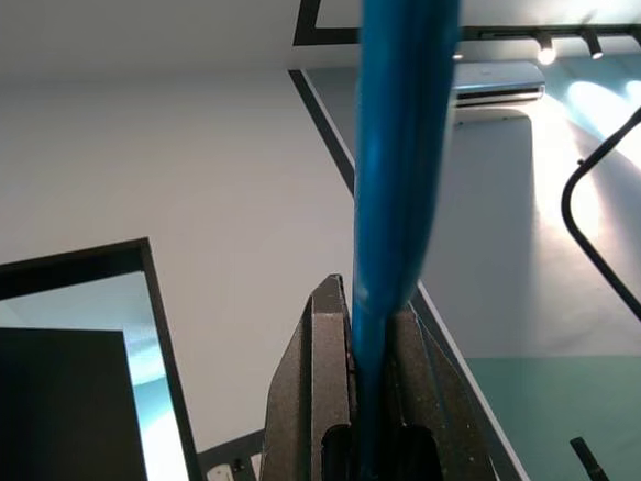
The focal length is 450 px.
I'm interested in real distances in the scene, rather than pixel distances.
### What is the distance between pixel (321,394) and pixel (461,414), measured point to point? A rough figure will do.
22 mm

### Estimate the camera's range to pixel (269,455). A rough figure will do.
64 mm

### what is distance of pixel (461,414) to the camera
A rough figure will do.
69 mm

### depth of pixel (492,478)
A rough figure will do.
62 mm

